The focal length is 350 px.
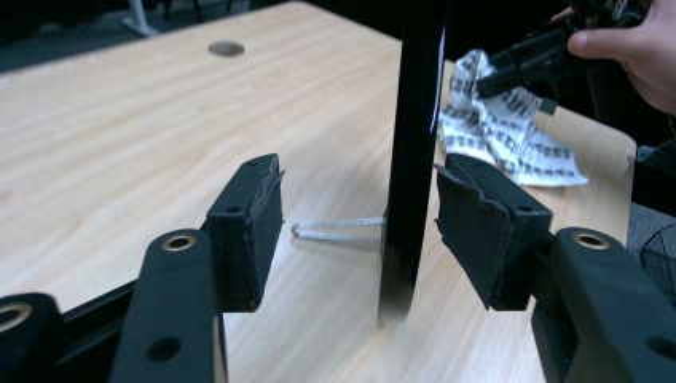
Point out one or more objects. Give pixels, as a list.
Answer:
- thin wire stand [335, 230]

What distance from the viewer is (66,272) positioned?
0.225 metres

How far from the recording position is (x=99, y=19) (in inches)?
75.52

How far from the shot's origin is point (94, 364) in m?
0.064

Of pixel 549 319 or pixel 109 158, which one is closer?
pixel 549 319

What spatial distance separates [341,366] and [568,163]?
0.325 metres

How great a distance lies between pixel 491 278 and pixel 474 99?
1.100ft

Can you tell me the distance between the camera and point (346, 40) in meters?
0.558

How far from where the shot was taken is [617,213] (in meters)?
0.344

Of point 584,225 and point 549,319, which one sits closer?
point 549,319

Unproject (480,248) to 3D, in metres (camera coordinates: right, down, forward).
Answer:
(0.036, 0.014, 0.088)

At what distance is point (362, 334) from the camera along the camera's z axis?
22.3cm

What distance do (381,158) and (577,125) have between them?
0.303m

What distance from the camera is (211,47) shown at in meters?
0.479

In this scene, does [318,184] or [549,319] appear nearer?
[549,319]

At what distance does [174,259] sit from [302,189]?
9.44 inches

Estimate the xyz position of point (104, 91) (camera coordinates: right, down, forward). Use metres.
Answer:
(-0.253, -0.109, 0.372)

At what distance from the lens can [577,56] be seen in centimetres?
30.6
